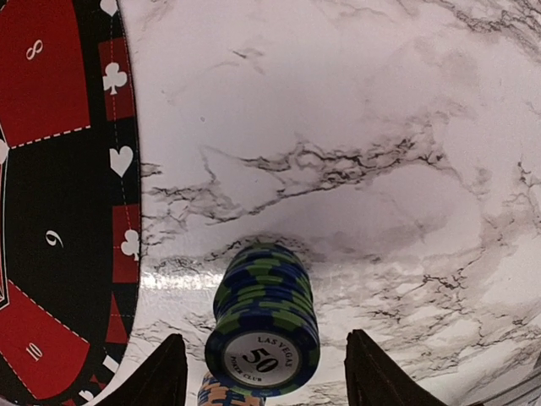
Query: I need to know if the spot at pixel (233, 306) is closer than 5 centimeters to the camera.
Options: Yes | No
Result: No
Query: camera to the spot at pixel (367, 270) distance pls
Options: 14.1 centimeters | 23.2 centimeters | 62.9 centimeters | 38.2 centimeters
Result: 14.1 centimeters
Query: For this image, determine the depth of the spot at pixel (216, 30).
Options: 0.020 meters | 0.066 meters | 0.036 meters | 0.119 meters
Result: 0.119 meters
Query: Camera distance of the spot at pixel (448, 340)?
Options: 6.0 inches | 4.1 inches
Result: 6.0 inches
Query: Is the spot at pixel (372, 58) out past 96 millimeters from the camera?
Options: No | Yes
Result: Yes
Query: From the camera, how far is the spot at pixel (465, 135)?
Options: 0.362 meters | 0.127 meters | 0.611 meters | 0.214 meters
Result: 0.127 meters
